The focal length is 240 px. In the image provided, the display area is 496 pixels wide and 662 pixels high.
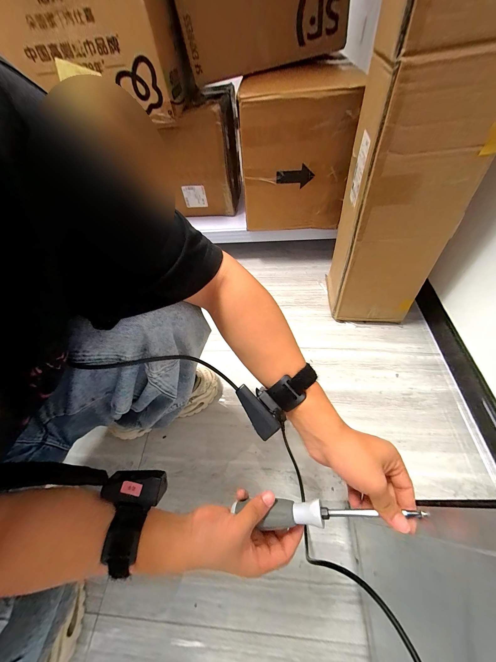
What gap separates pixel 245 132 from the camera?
23.93 inches

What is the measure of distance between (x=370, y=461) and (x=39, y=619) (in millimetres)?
478

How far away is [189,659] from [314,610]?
0.216 m

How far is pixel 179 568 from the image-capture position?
254 mm

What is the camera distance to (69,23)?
1.633 feet

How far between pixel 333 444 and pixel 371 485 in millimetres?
47

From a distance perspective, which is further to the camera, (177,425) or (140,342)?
(177,425)

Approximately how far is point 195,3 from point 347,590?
4.694 ft

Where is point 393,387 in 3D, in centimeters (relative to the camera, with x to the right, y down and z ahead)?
(37.5, 14.5, 61.4)

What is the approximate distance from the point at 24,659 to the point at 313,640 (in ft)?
1.322

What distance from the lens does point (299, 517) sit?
10.74 inches

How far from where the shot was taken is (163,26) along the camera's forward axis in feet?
1.730

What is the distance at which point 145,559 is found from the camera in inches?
10.06

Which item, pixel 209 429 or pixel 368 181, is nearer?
pixel 368 181

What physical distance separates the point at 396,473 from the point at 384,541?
0.285 metres

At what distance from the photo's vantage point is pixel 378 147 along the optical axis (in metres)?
0.404

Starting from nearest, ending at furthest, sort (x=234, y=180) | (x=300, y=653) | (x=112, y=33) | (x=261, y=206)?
1. (x=300, y=653)
2. (x=112, y=33)
3. (x=261, y=206)
4. (x=234, y=180)

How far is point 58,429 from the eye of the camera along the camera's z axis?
37.3cm

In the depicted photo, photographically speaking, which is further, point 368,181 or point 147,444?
point 147,444

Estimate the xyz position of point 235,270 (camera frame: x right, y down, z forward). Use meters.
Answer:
(-0.015, -0.072, 0.284)

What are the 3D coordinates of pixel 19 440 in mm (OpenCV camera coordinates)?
(-323, 155, 336)

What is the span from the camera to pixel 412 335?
69.9cm

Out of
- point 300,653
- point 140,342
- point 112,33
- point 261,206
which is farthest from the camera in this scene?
point 261,206
